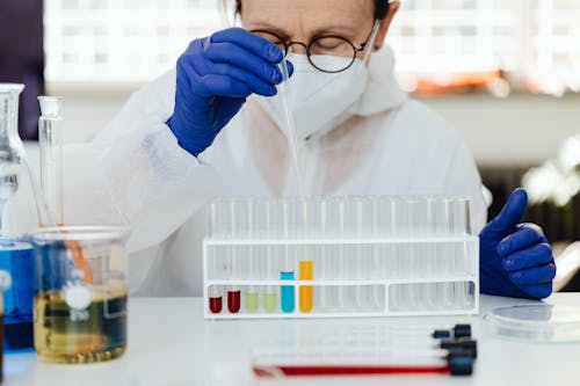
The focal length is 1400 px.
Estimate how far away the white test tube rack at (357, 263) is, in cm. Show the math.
Endpoints: (202, 258), (478, 255)
Actual size ≈ 24.0 cm
Size in the image = sqrt((478 - 202)^2 + (258 - 255)^2) = 276 px
Depth = focal length * actual size / size in the image = 1400 * 24.0 / 276 = 121.7 cm
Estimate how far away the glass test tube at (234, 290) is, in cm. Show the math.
Endpoints: (234, 204), (234, 314)
Actual size ≈ 9.5 cm
Size in the image = 314 - 204 = 110 px
Depth = focal length * actual size / size in the image = 1400 * 9.5 / 110 = 120.9 cm
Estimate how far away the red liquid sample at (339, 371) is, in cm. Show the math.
Endpoints: (252, 370), (448, 370)
Actual size ≈ 14.5 cm
Size in the image = 448 - 252 = 196 px
Depth = focal length * actual size / size in the image = 1400 * 14.5 / 196 = 103.6 cm
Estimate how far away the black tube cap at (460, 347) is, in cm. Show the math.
Endpoints: (440, 341), (477, 349)
Actual size ≈ 2.9 cm
Size in the image = sqrt((477 - 440)^2 + (349 - 341)^2) = 38 px
Depth = focal length * actual size / size in the image = 1400 * 2.9 / 38 = 106.8 cm
